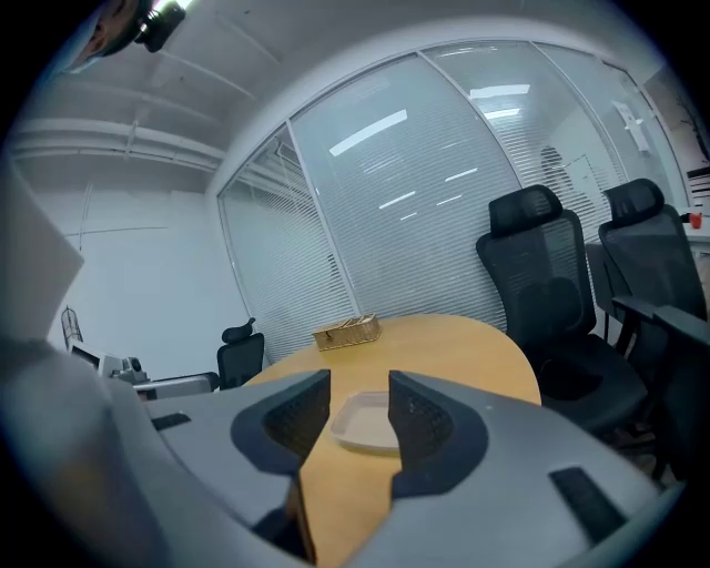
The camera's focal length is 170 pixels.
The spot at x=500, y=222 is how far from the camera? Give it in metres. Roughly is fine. 0.59 m
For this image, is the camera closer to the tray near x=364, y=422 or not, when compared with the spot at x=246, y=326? yes
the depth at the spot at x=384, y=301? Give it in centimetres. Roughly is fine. 95 cm
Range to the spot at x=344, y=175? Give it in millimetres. 897 mm
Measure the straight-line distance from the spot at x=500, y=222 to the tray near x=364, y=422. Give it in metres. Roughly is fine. 0.89 m
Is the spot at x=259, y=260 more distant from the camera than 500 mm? yes
